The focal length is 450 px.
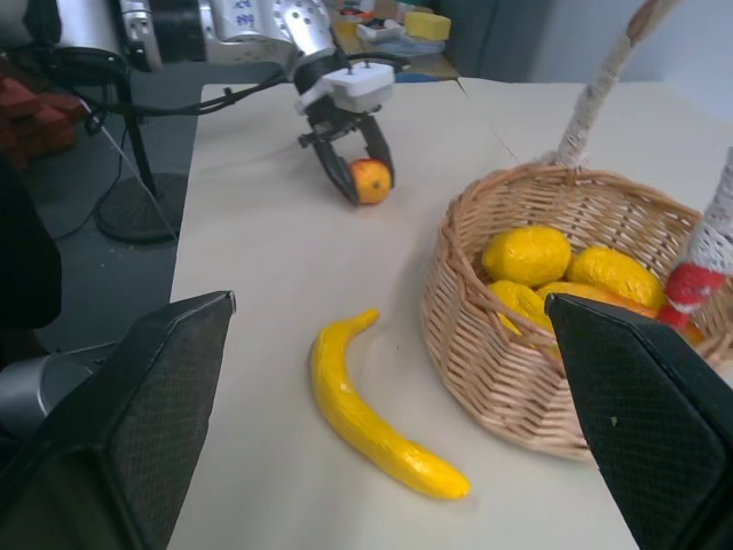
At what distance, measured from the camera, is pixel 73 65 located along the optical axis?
0.329 metres

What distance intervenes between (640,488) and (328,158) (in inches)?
14.72

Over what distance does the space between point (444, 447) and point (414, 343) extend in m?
0.081

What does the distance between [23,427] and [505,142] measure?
59.2 centimetres

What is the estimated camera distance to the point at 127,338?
0.070m

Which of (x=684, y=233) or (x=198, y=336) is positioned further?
(x=684, y=233)

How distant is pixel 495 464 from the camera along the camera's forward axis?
27.3cm

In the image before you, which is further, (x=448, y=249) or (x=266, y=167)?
(x=266, y=167)

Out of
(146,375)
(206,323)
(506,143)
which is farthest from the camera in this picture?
(506,143)

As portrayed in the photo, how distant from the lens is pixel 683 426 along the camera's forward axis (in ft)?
0.199

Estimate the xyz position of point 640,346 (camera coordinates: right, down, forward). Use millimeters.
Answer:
(44, 11, 70)

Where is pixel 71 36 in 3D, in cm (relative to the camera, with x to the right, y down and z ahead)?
(-20.5, -17.0, 31.8)

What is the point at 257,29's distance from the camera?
37.0 cm

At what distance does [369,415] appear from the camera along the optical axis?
25.8cm

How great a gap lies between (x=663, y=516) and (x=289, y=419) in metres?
0.250

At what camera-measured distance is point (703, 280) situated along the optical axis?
0.633 ft

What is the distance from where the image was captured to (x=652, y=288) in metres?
0.325

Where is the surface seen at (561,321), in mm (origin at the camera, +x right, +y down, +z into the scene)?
(44, 10, 97)

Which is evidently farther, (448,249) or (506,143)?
(506,143)

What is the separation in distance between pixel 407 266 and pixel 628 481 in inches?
12.90

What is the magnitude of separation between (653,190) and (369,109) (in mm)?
224

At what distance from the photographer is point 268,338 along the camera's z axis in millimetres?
332

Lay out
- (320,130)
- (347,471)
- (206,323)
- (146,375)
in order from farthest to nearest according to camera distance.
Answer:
1. (320,130)
2. (347,471)
3. (206,323)
4. (146,375)
